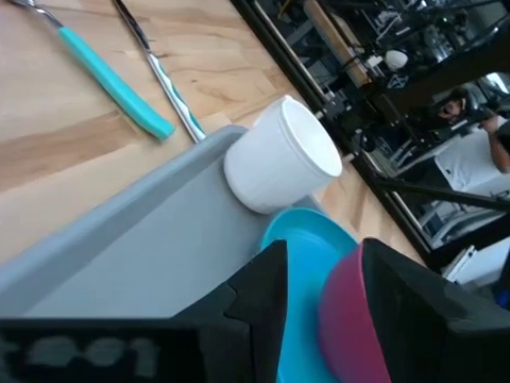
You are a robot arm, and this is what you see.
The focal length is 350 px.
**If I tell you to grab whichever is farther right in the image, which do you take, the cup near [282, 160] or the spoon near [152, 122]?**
the cup

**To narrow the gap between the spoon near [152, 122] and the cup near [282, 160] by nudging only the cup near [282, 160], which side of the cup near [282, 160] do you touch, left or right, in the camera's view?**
right

